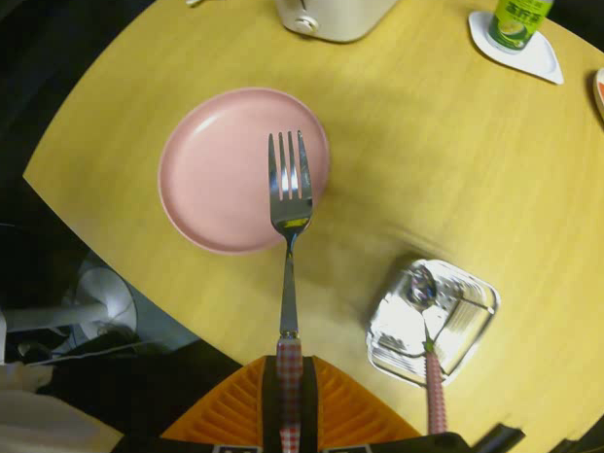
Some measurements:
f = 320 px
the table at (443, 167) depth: 31 centimetres
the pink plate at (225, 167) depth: 35 centimetres
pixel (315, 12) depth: 29 centimetres
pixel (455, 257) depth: 29 centimetres
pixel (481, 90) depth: 32 centimetres
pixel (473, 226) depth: 30 centimetres
